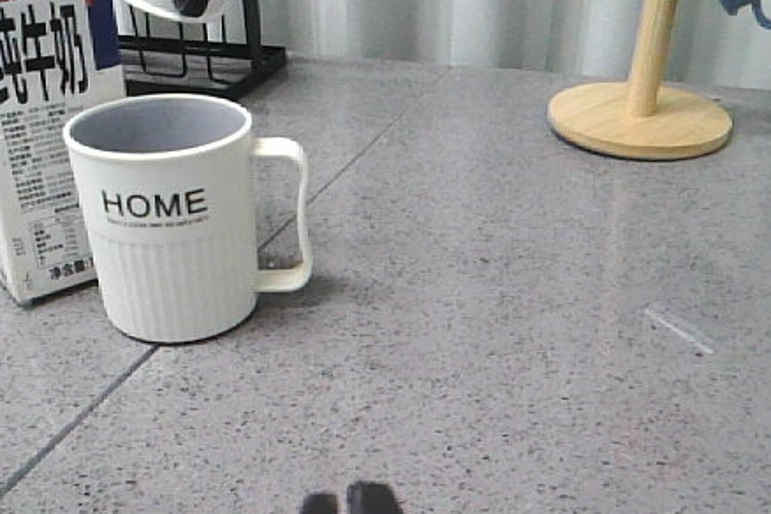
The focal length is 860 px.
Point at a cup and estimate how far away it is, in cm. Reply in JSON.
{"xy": [169, 217], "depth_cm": 37.2}
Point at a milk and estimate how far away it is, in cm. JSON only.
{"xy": [20, 110], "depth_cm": 39.0}
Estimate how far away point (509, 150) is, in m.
0.61
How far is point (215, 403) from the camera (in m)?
0.37
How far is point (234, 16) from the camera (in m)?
0.83
